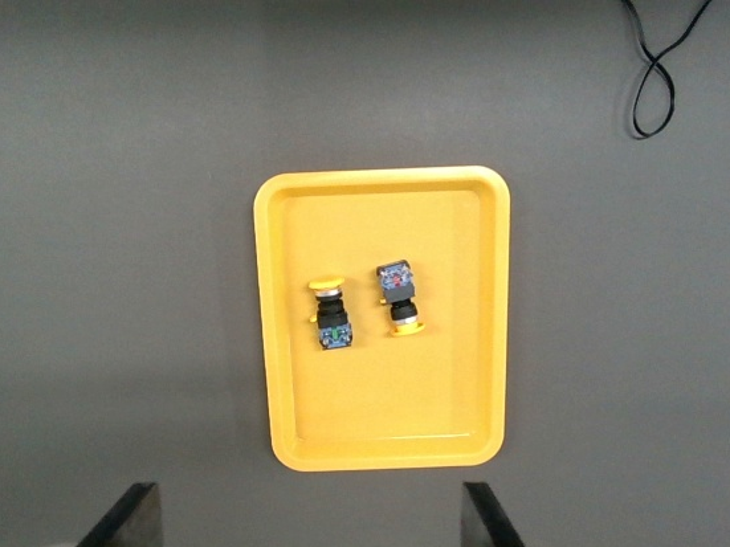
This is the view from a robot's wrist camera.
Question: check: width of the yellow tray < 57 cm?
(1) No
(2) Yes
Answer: (2)

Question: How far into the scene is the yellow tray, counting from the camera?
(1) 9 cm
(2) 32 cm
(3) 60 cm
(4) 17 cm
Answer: (3)

